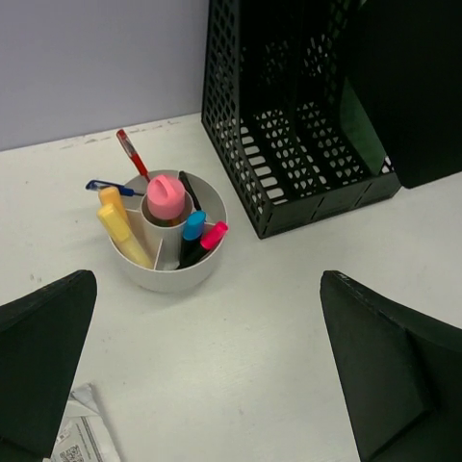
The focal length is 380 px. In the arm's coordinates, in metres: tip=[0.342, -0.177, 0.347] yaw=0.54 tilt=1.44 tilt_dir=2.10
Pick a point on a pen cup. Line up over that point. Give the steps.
Pen cup: at (165, 279)
Where the gripper would land: (188, 403)
Offset right in the image ≈ -0.034 m
Offset up in the image ≈ 0.124 m
Image right, in the arm's axes = (cos(yaw), sin(yaw)) = (cos(0.54), sin(0.54)) = (0.858, 0.514)
Image up, in the arm's axes = (-sin(yaw), cos(yaw)) = (-0.514, 0.858)
Move = offset right × image right + offset up × image up = -0.034 × (0.858, 0.514) + 0.124 × (-0.514, 0.858) = (-0.093, 0.089) m
Goal = tip + move = (0.342, -0.177) + (-0.093, 0.089) = (0.249, -0.088) m
Length of the move = √((-0.093)² + 0.089²) = 0.129 m
Lined up before the move (within 0.02 m)? 0.129 ≥ 0.02, so no
